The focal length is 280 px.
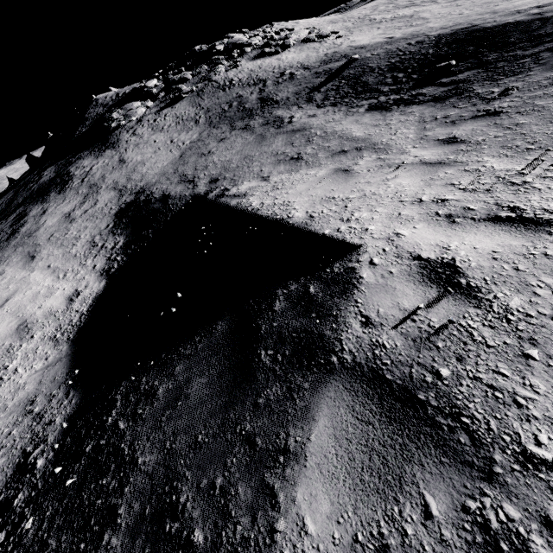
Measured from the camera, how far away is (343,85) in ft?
37.2

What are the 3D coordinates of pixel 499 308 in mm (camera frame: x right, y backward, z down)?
(1567, -1939, 221)

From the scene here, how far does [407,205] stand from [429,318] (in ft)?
6.19

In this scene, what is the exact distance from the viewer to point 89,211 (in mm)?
10891

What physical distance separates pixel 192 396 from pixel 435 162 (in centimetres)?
485

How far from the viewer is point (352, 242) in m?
3.07

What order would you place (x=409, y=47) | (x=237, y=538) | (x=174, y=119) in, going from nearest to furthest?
1. (x=237, y=538)
2. (x=409, y=47)
3. (x=174, y=119)

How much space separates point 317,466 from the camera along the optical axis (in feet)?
5.35

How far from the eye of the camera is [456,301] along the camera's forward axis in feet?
6.81

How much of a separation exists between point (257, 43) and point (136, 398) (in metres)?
26.1

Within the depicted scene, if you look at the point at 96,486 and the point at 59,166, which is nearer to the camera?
the point at 96,486

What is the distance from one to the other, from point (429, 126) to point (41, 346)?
959cm

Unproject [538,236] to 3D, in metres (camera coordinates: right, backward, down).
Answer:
(2.21, -2.33, -0.34)

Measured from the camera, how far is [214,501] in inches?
71.4

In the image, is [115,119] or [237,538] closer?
[237,538]

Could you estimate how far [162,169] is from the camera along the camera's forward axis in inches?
465

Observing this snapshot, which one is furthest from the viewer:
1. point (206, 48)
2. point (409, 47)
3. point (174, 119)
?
point (206, 48)

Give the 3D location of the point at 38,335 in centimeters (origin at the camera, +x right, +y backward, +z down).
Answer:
(-533, -619, 132)

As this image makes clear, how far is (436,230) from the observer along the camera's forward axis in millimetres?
2789

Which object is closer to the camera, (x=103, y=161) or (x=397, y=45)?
(x=397, y=45)

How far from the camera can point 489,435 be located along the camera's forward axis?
1.45 metres

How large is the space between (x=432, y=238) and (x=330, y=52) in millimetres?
19107

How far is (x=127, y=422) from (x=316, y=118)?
9.68 metres
